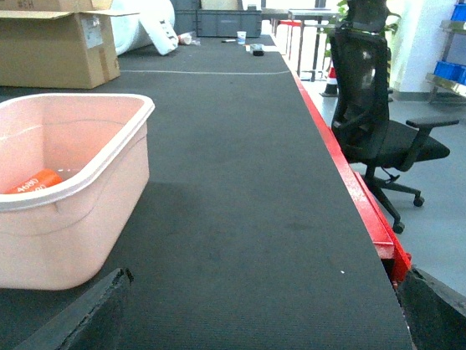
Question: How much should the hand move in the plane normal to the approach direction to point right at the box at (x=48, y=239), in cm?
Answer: Left: 18.8 centimeters, down: 12.0 centimeters

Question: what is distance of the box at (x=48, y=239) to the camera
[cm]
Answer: 31.9 centimeters

